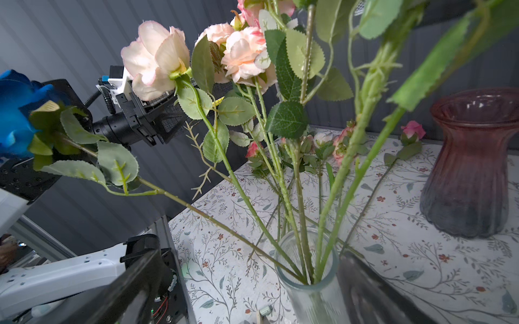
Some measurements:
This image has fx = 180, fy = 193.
Question: Once the picture is rotated 180 degrees, which would have the larger top-origin y pixel value, the dark purple vase or the pink fabric rose at (155,55)? Answer in JSON.
Answer: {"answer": "the pink fabric rose"}

Question: Taking horizontal pixel position as a number rising toward the right, does the dark purple vase score higher than the pink fabric rose at (155,55)? Answer in JSON.
Answer: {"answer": "yes"}

Question: I want a half-size crop that includes the dark purple vase. Which half do I discard, left or right? Answer in JSON.
Answer: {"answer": "left"}

Question: In OpenGL-style texture coordinates with v = 0 at the bottom of the image, which has the smaller v, the dark purple vase or the pink fabric rose at (155,55)? Answer in JSON.
Answer: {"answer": "the dark purple vase"}

